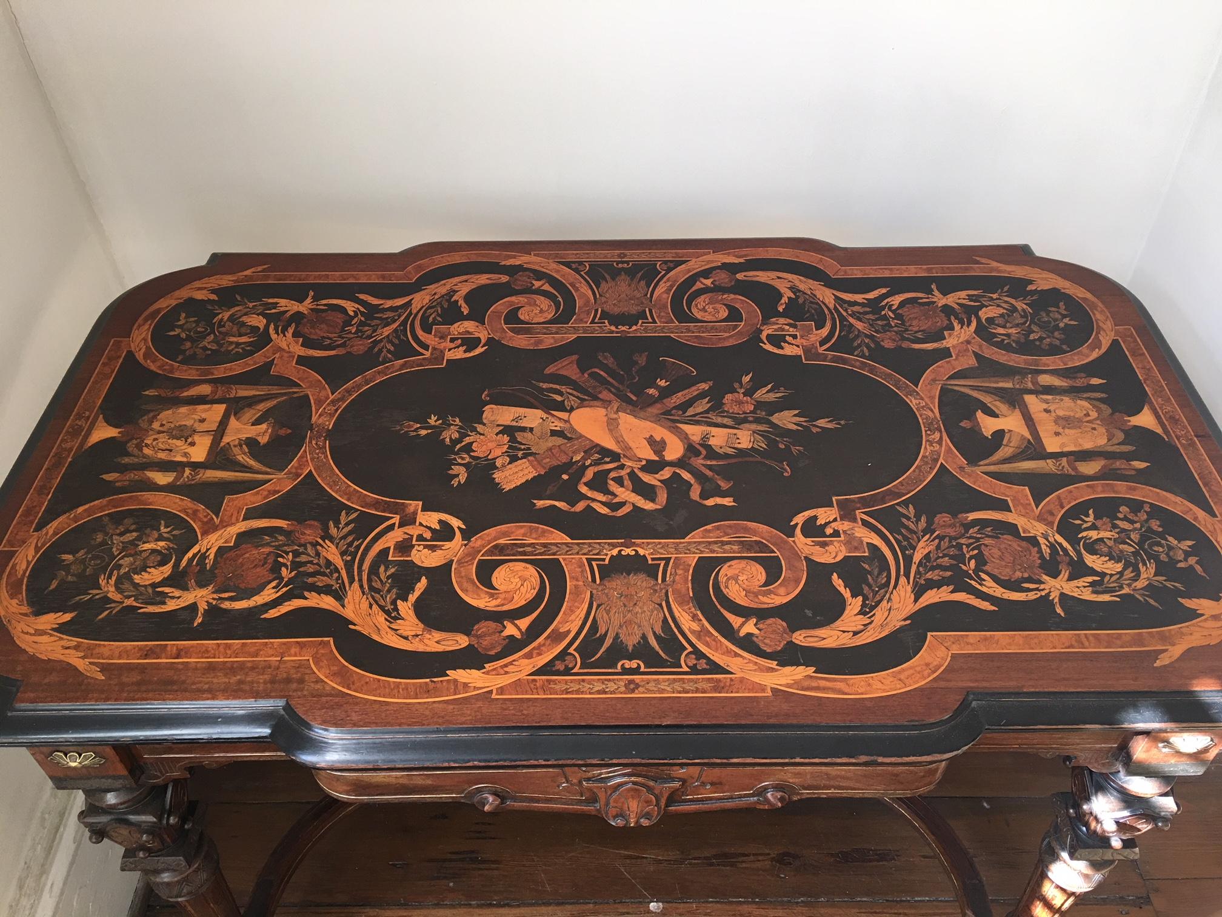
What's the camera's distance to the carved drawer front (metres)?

1.45 metres

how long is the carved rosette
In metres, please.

0.09 metres

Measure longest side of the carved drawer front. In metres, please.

0.59 metres

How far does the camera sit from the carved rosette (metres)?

1.46 metres

